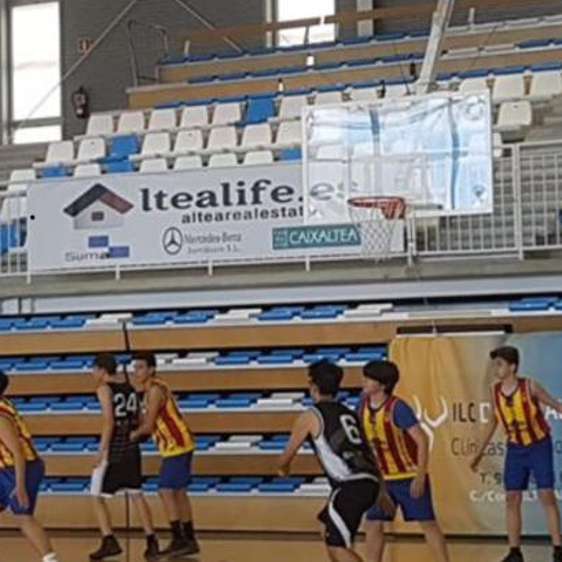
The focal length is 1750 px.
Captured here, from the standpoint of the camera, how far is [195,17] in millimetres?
26063

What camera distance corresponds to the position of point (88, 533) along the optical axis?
1816cm

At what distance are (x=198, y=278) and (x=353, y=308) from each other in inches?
72.2

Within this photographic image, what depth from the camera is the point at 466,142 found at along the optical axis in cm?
1667

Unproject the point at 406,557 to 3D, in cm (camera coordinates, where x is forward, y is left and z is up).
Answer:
(1487, -106, -235)

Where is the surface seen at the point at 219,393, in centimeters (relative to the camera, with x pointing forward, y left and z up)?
(1863, 66, -120)

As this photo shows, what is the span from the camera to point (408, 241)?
56.9 ft

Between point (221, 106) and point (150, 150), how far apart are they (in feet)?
4.50

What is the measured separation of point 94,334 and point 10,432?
682 centimetres

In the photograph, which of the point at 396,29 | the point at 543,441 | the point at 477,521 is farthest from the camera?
the point at 396,29

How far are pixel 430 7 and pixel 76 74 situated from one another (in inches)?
225

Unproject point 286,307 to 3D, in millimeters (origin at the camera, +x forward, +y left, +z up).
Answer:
(18383, -58, -274)

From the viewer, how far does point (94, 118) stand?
2491cm

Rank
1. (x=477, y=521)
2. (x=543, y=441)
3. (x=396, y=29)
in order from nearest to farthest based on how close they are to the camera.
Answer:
(x=543, y=441) < (x=477, y=521) < (x=396, y=29)

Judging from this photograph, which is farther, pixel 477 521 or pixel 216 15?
pixel 216 15

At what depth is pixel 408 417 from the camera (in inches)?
434

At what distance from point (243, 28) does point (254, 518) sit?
32.0 feet

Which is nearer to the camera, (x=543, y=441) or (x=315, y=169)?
(x=543, y=441)

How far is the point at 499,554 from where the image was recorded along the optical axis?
48.7ft

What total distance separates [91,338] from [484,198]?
5003 millimetres

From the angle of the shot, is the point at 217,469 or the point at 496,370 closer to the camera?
the point at 496,370

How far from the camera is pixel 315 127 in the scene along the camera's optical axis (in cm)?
1757

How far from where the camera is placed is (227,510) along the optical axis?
18.0m
